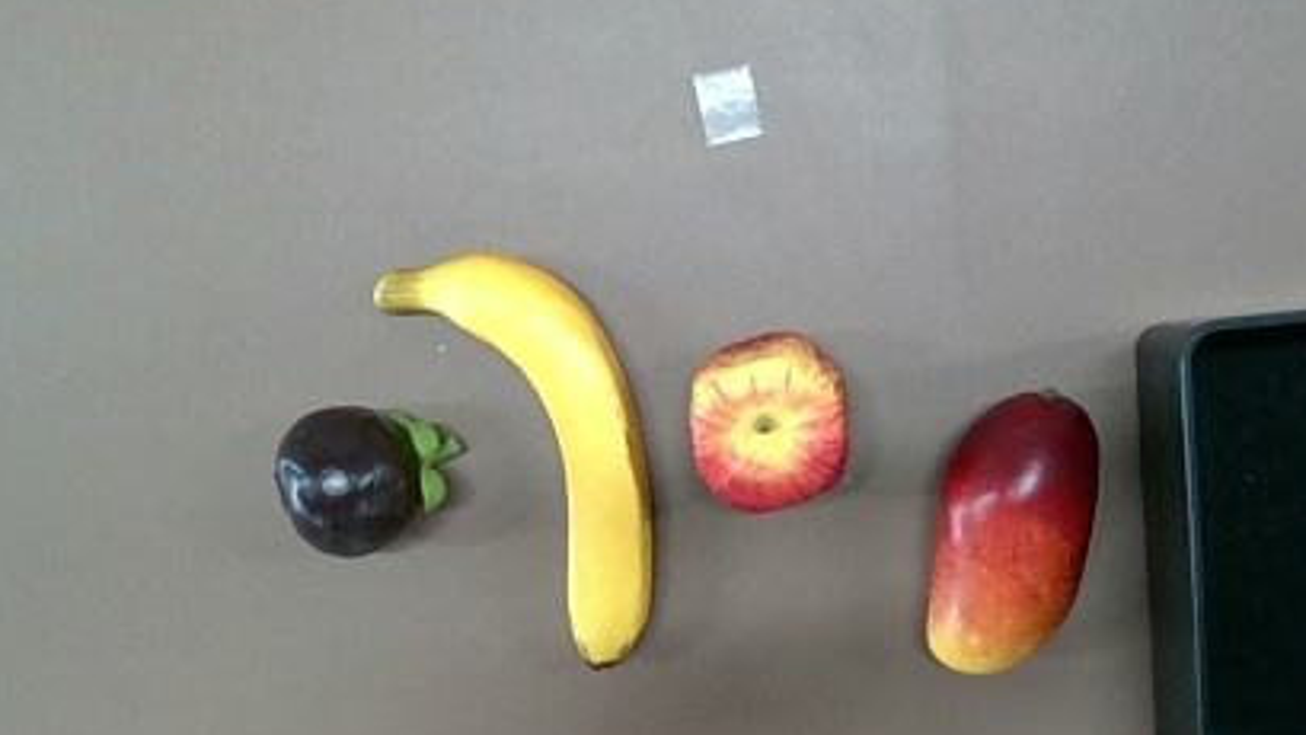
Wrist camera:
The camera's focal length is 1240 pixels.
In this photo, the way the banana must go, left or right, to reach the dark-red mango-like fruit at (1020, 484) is right.
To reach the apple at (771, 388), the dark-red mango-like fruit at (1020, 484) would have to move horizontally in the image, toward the left.
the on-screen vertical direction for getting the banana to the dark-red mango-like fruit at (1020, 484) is down
